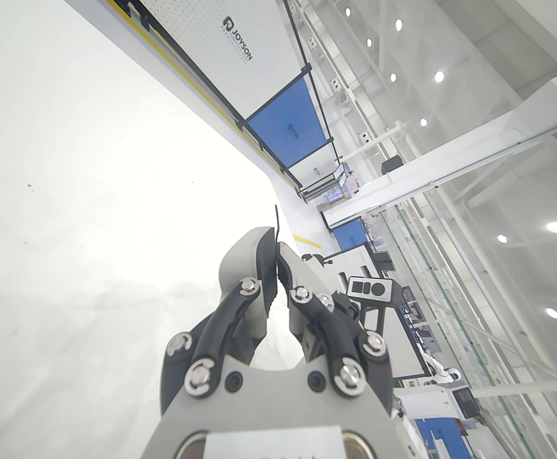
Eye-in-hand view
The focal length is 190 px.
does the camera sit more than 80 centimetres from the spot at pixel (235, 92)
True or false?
True.
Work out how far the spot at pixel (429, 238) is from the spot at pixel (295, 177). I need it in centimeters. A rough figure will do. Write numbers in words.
Three hundred forty-eight centimetres.
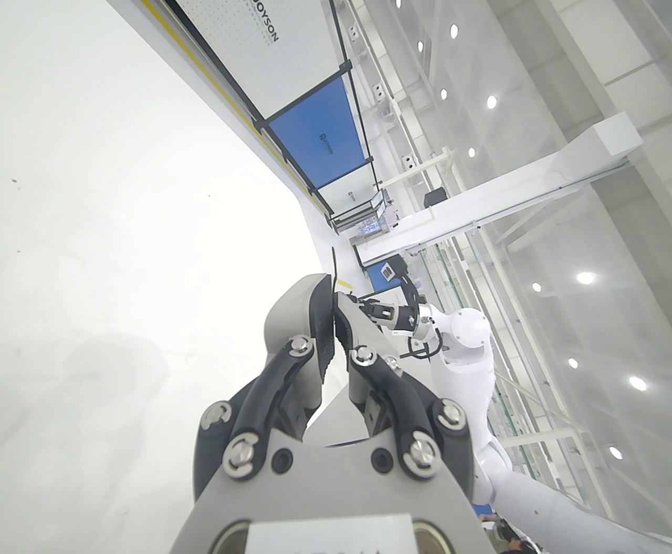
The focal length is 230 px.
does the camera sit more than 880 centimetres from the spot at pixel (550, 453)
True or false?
False.
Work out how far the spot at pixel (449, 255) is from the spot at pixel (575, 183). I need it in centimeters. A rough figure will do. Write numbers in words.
Two hundred twenty centimetres.
